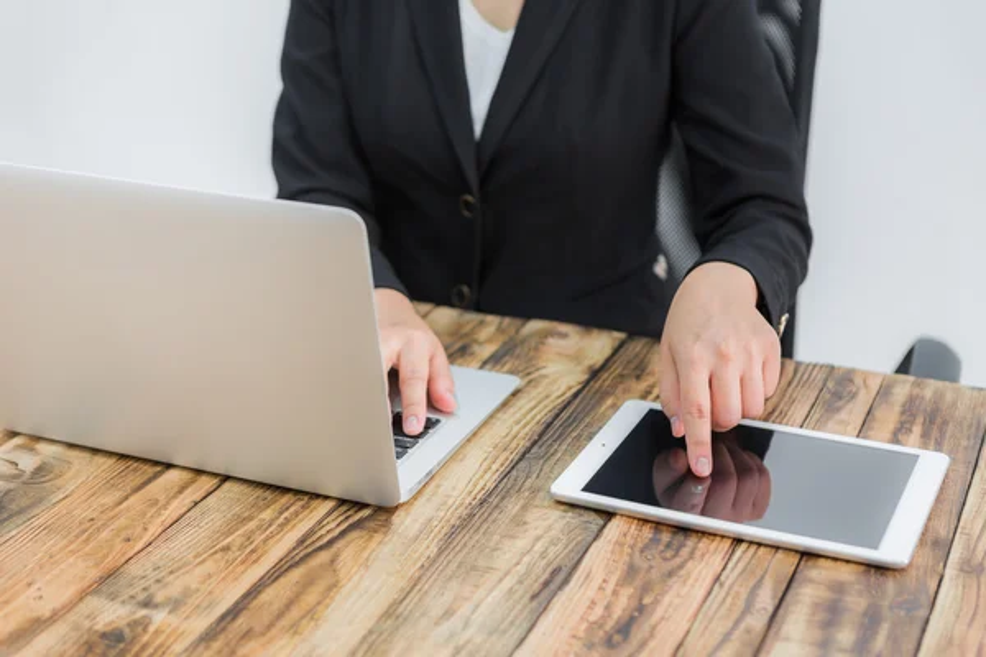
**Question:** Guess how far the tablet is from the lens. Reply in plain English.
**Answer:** Measured from the camera, the tablet is 1161 mm away.

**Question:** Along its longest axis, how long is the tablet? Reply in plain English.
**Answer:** In the real world, the longest dimension of the tablet is about 230 mm.

